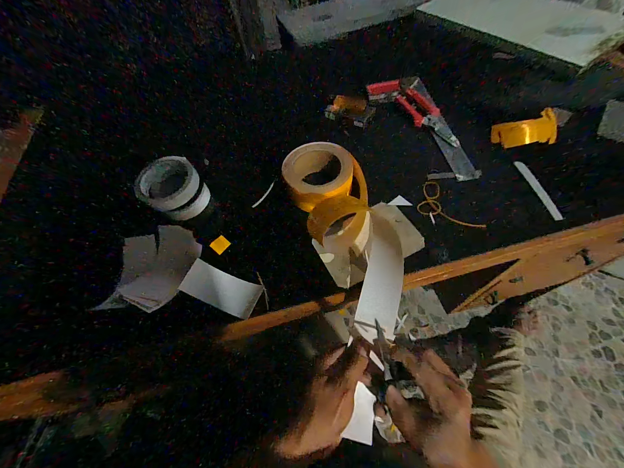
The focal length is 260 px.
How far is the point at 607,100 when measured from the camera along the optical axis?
0.510 meters

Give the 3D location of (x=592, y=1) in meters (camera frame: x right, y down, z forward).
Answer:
(0.798, -0.663, 0.750)

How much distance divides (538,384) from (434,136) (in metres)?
0.984

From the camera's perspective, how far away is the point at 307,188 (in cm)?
43.3

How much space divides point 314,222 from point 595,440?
120.4cm

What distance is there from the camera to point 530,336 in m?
0.989

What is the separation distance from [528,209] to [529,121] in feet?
0.530

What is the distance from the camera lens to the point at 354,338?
0.326 meters

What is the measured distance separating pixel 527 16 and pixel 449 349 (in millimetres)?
1149

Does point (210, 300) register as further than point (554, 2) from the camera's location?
No

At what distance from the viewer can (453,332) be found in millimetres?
1028

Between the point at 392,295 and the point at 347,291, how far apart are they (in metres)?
0.066

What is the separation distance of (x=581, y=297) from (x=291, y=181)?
133.4cm

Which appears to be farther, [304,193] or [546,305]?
[546,305]

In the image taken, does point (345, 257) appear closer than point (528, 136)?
Yes

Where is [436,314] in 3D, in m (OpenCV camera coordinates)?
(0.502, 0.327, 1.066)

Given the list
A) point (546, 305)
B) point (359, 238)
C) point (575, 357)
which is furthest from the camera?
point (546, 305)

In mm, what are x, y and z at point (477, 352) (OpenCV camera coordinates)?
(612, 438, 975)

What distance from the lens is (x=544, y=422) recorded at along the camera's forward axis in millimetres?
869

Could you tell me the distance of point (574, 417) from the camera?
87.0 cm

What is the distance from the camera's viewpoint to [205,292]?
37.3 centimetres

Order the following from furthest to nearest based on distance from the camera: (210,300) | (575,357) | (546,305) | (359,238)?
1. (546,305)
2. (575,357)
3. (359,238)
4. (210,300)

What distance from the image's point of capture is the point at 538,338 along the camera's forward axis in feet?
3.229
